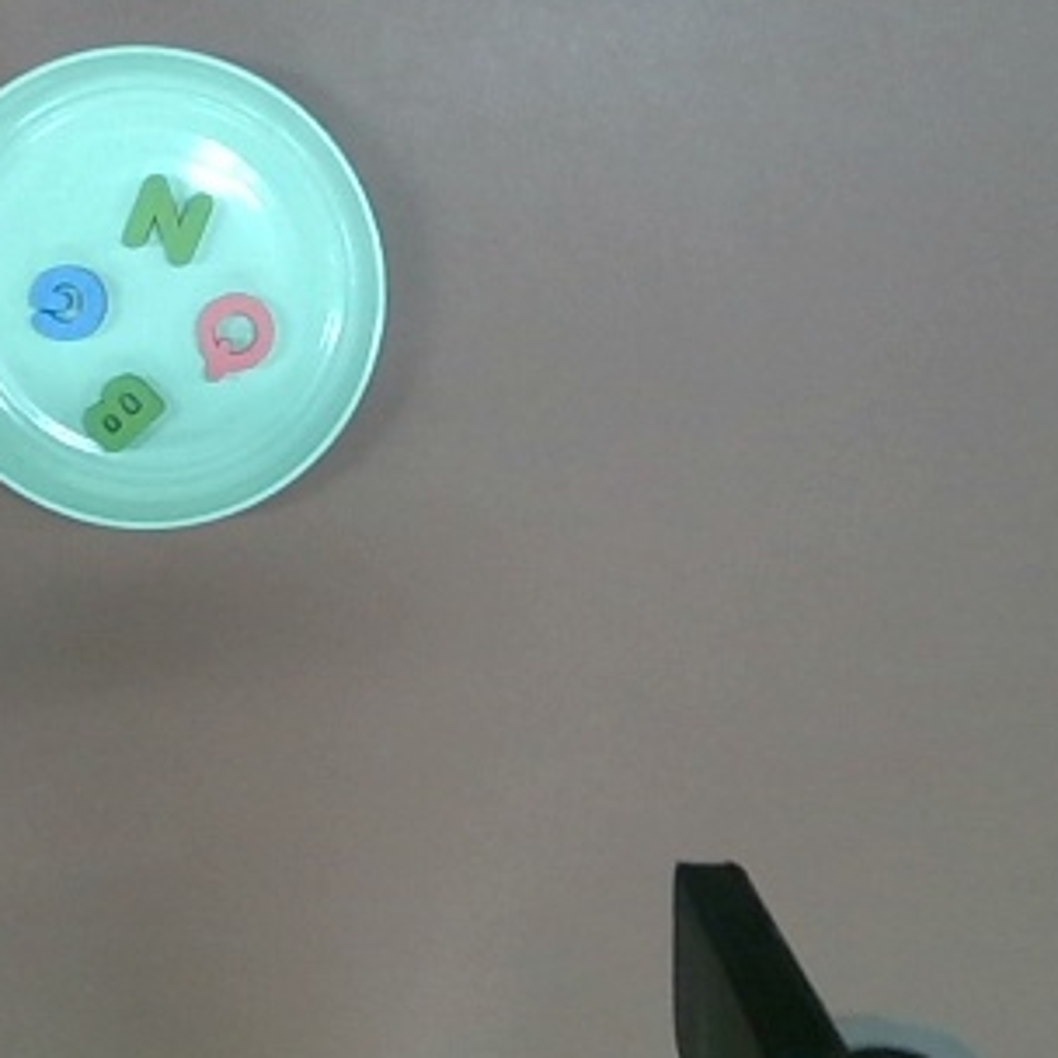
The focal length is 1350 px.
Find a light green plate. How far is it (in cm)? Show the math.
Location: (144, 294)
Edge pixels: (142, 46), (142, 527)
Size in the image = 527 − 46 = 481 px
Actual size ≈ 19.8 cm
Distance = focal length × actual size / size in the image = 1350 × 19.8 / 481 = 55.6 cm
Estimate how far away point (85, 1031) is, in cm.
62.7
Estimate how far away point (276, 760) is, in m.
0.610
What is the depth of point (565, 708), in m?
0.610
